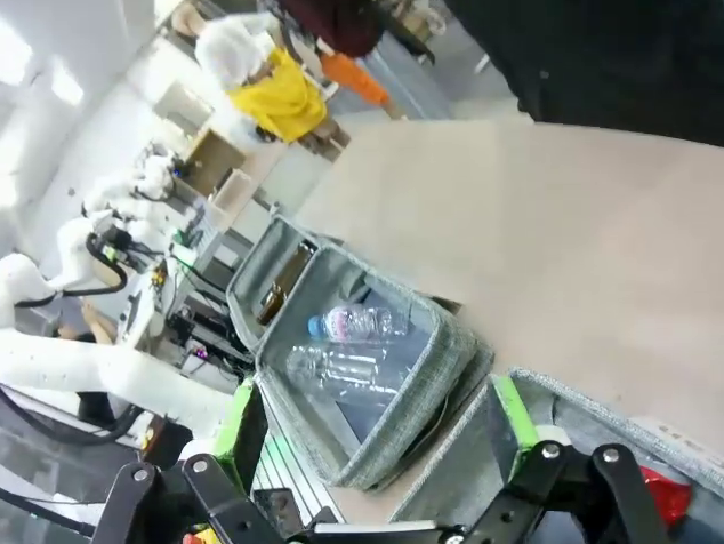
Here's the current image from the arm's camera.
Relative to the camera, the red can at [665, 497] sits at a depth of 20cm.
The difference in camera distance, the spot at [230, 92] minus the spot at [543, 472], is 206cm.
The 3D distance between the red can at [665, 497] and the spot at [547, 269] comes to 28cm.
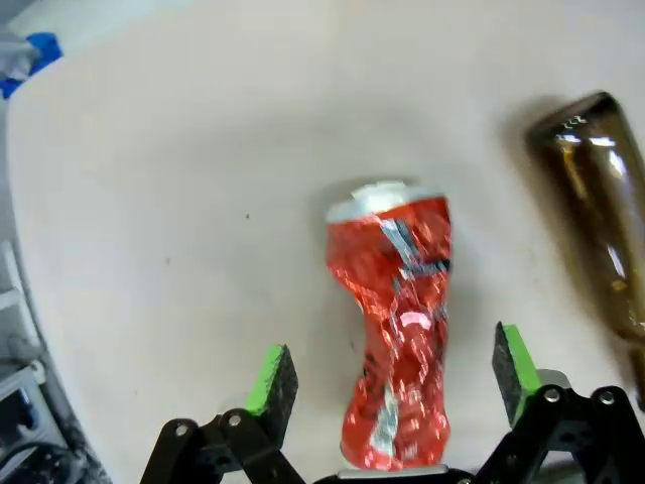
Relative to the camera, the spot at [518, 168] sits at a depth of 16cm.
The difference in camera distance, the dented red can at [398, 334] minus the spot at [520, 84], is -2cm.
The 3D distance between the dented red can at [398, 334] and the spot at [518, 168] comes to 10cm.
